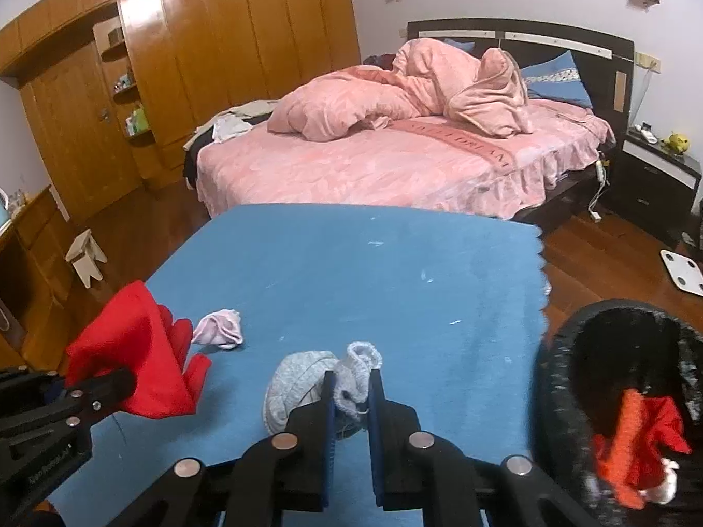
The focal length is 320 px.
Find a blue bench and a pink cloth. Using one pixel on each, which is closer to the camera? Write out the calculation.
Blue bench: pixel (377, 266), depth ≈ 40.7 cm
Pink cloth: pixel (220, 329), depth ≈ 30.6 cm
Compare the depths: 30.6 < 40.7
Closer to the camera: pink cloth
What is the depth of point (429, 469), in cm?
6.5
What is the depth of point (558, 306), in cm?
93.6
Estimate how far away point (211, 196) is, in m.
1.213
